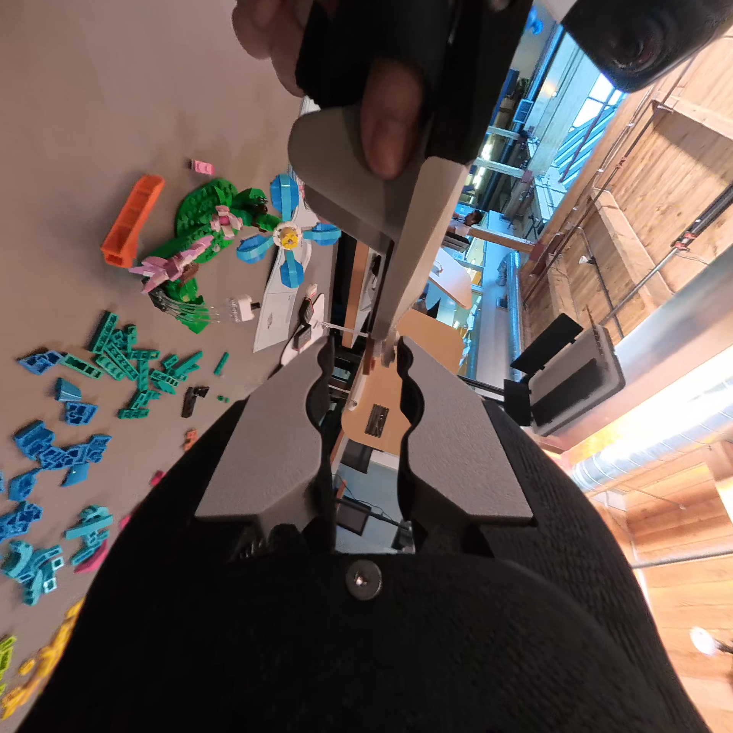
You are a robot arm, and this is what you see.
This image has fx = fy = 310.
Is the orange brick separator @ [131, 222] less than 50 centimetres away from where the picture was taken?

Yes

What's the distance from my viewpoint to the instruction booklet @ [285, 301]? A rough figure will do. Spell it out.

Fifty-five centimetres

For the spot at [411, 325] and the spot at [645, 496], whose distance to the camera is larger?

The spot at [645, 496]

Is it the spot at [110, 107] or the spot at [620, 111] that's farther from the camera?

The spot at [620, 111]

